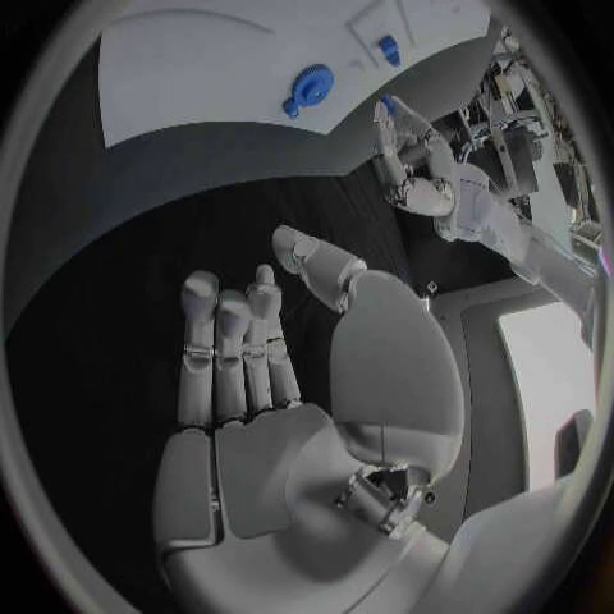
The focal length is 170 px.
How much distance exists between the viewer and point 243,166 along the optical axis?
28.0 centimetres

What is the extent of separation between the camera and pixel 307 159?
400 millimetres

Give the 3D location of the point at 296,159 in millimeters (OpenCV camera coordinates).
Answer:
(-15, -294, 369)

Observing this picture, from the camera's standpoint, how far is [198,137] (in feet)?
0.51

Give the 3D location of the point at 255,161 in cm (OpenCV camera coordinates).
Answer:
(-9.2, -22.9, 28.7)

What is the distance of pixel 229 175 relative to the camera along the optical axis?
27.9 cm

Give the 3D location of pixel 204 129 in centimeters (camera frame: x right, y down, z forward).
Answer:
(-12.2, -17.7, 15.0)

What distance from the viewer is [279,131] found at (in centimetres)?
23.8

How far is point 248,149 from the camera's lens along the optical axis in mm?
242

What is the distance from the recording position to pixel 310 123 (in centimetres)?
25.3

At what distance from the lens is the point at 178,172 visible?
7.19 inches

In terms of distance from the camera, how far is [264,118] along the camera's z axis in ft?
0.62
